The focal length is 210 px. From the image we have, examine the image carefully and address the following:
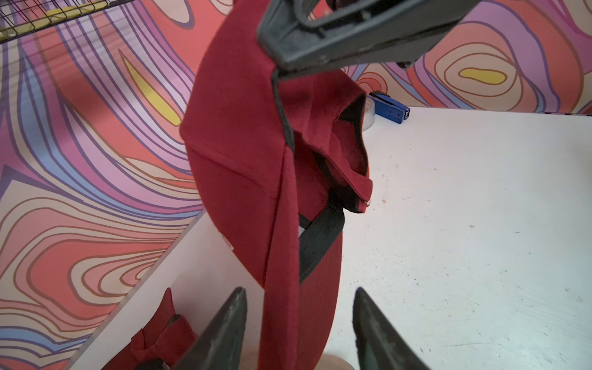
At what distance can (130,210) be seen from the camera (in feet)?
1.39

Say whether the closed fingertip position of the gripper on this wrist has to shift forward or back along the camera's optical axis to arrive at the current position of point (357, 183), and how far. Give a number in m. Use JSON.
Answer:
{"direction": "forward", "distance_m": 0.035}

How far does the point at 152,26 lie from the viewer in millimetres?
397

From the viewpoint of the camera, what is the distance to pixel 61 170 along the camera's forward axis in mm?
333

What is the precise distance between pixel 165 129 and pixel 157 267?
0.944ft

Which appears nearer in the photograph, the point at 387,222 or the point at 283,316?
the point at 283,316

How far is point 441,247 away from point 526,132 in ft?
1.05

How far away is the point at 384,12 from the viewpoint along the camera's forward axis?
0.227 ft

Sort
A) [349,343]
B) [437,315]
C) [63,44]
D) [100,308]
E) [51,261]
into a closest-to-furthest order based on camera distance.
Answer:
[349,343], [437,315], [63,44], [51,261], [100,308]

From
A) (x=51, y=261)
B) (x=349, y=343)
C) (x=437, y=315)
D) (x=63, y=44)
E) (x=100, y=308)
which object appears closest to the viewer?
(x=349, y=343)

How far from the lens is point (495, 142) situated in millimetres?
425

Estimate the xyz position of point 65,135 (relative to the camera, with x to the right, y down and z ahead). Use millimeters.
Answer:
(-371, -70, 331)

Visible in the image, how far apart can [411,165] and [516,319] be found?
0.888ft

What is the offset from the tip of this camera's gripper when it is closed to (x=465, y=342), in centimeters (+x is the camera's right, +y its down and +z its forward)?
(20.5, 13.3, 15.7)

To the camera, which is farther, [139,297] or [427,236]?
[139,297]

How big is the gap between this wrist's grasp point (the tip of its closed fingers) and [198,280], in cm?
38.5

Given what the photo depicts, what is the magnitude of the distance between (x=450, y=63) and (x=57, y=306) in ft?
3.12

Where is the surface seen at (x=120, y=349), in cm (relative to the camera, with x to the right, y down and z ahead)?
(-30.4, 27.1, 35.6)

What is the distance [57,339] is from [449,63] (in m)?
0.99

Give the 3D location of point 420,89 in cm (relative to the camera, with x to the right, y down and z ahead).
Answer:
(35.6, -25.1, 60.0)

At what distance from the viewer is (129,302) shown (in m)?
0.41

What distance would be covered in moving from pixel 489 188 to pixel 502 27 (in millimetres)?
338

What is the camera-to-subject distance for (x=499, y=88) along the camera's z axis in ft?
1.66

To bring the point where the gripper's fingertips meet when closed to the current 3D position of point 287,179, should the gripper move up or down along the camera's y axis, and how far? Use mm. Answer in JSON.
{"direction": "up", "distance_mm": 51}

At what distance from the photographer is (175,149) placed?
0.47 meters

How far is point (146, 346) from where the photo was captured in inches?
12.60

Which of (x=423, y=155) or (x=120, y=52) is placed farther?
(x=423, y=155)
